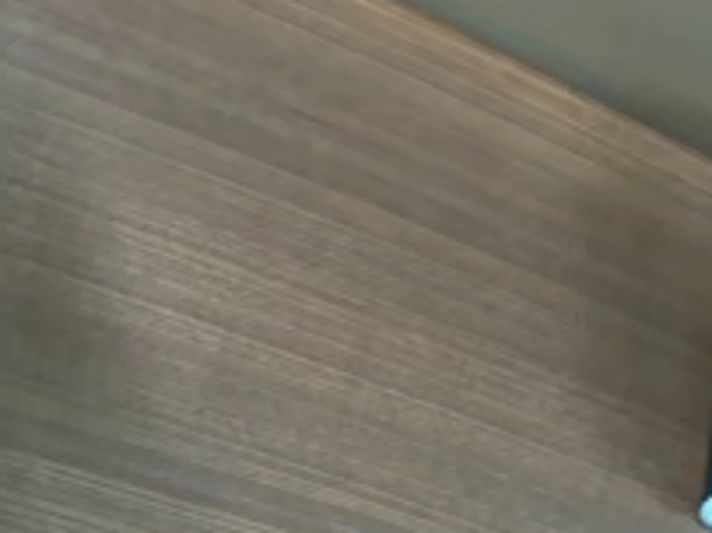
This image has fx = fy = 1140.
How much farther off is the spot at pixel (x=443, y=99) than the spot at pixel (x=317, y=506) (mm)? The gap is 91 millimetres.
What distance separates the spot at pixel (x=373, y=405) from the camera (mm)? I'd estimate 436 millimetres.
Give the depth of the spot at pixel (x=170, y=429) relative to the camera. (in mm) Somewhere near 406 millimetres.
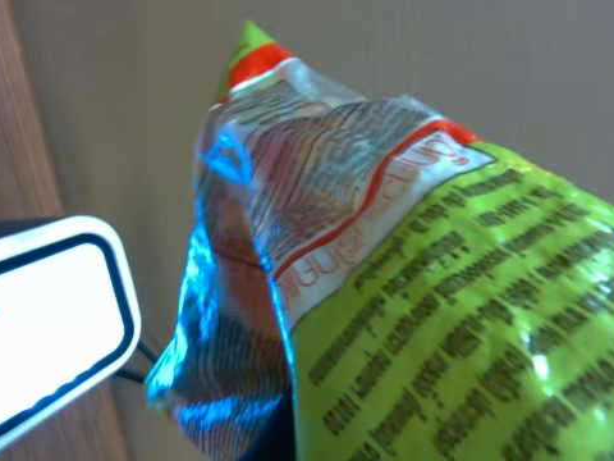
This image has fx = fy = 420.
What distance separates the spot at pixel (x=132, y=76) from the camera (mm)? I'd estimate 277 millimetres.
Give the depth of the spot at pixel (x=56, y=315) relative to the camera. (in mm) Somewhere near 203 millimetres.
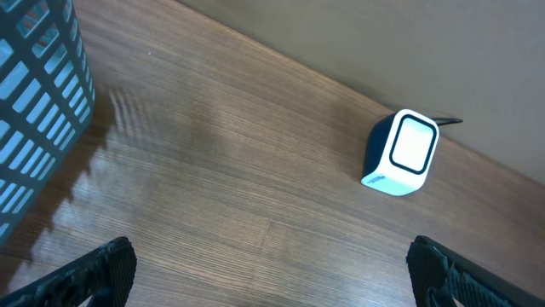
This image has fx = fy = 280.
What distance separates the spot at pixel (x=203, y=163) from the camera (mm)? I'd estimate 396 millimetres.
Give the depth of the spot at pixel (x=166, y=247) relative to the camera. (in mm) Somewhere near 350 millimetres.
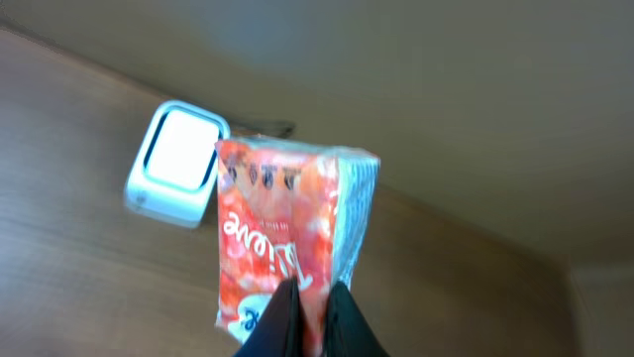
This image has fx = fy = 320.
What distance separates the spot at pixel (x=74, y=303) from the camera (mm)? I'd estimate 336 millimetres.
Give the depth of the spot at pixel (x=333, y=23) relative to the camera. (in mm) Somewhere near 319 millimetres.
